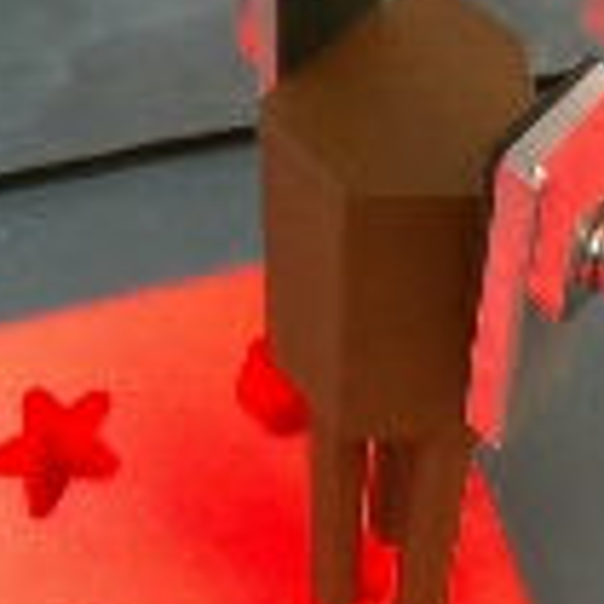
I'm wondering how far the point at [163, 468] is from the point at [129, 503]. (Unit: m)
0.012 m
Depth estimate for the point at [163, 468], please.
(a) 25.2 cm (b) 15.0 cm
a
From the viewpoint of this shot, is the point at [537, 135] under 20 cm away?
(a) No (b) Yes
b
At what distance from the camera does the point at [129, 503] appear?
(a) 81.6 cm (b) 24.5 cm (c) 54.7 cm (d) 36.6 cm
b
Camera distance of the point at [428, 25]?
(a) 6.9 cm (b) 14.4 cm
b
